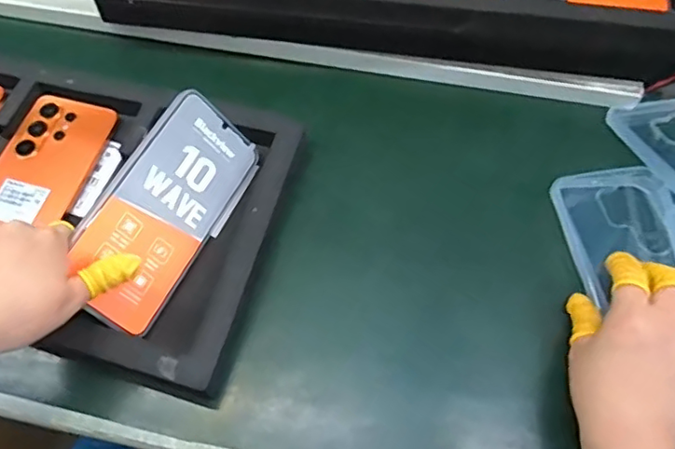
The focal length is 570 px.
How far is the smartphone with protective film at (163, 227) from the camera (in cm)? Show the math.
Opposite edges: (228, 121), (89, 311)
Real size ~ 16.8 cm
Size in pixels = sqrt((228 - 89)**2 + (311 - 121)**2) = 235 px
Depth = focal length * real size / size in pixels = 570 * 16.8 / 235 = 40.7 cm
